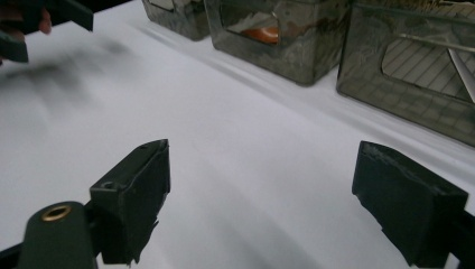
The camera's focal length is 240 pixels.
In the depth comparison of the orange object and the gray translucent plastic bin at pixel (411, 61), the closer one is the gray translucent plastic bin.
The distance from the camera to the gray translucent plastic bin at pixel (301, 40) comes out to 203 mm.
